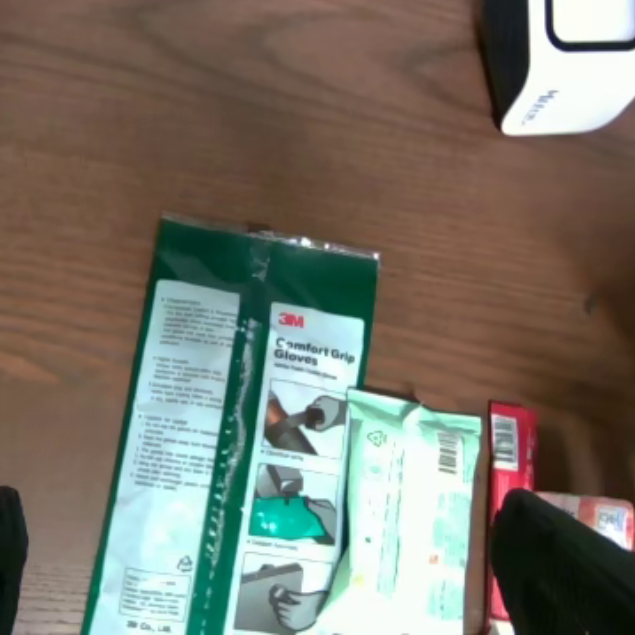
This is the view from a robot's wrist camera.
Along the gripper's pointing direction, how far is the fingertip plane from the scanner at [570, 61]?
approx. 31.8 centimeters
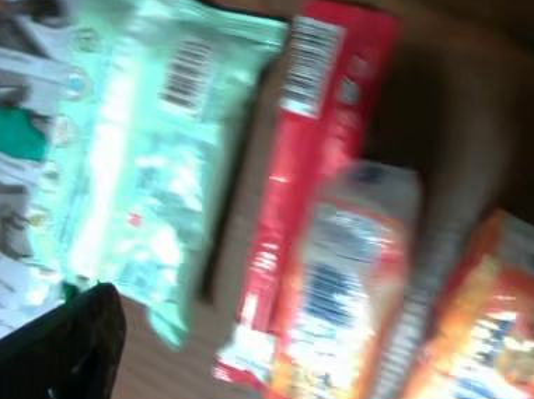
Along the gripper's pointing direction, how far is the fingertip plane from the wipes pack at [154, 144]?
approx. 7.9 centimeters
